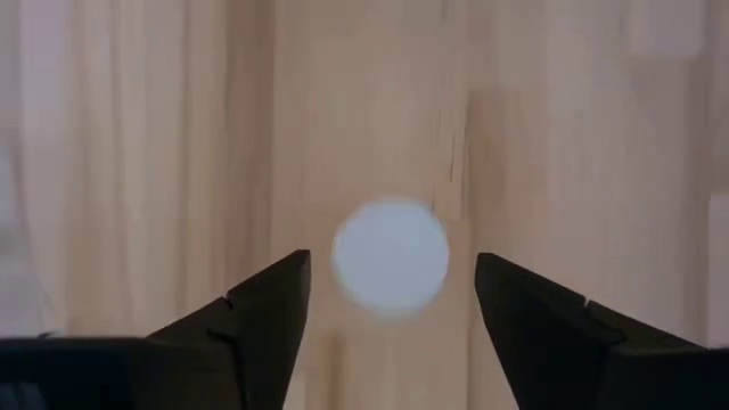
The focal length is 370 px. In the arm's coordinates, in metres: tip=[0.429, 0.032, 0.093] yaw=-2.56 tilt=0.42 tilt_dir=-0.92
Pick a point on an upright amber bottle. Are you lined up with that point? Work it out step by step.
Upright amber bottle: pixel (391, 255)
Where the gripper would land: (397, 264)
Gap right in the picture ≈ -0.002 m
Gap up in the picture ≈ 0.004 m
Picture right, in the arm's axes = (cos(yaw), sin(yaw)) = (cos(-2.56), sin(-2.56)) = (-0.836, -0.549)
Picture up, in the arm's axes = (-sin(yaw), cos(yaw)) = (0.549, -0.836)
Move = gap right × picture right + gap up × picture up = -0.002 × (-0.836, -0.549) + 0.004 × (0.549, -0.836) = (0.004, -0.002) m
Goal = tip + move = (0.429, 0.032) + (0.004, -0.002) = (0.433, 0.030) m
Distance to move = √(0.004² + (-0.002)²) = 0.004 m
Lined up (within 0.02 m)? 0.004 < 0.02, so yes
